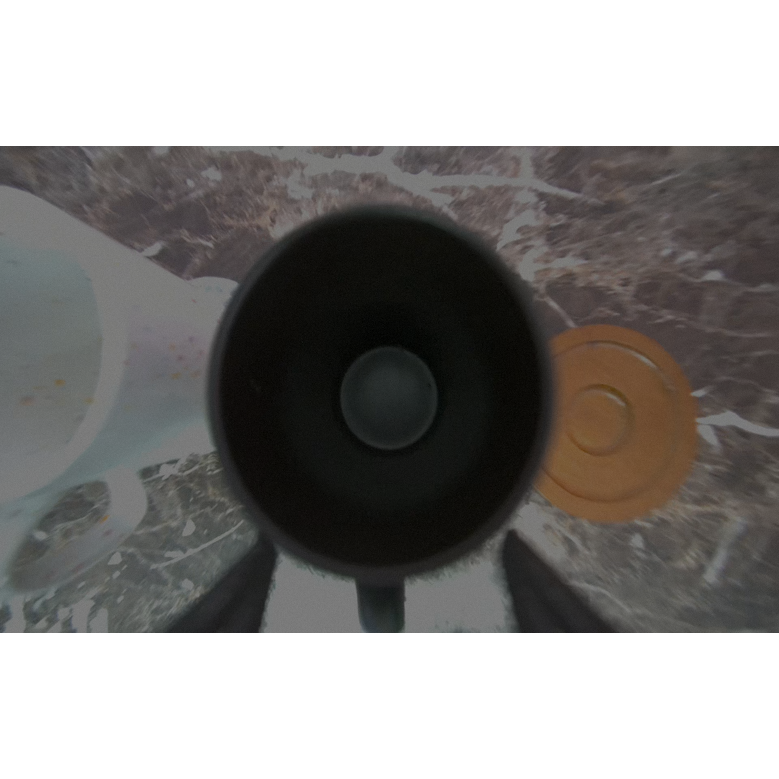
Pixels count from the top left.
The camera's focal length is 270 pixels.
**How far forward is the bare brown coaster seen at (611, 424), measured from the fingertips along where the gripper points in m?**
0.074

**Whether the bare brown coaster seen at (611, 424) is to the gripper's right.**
yes

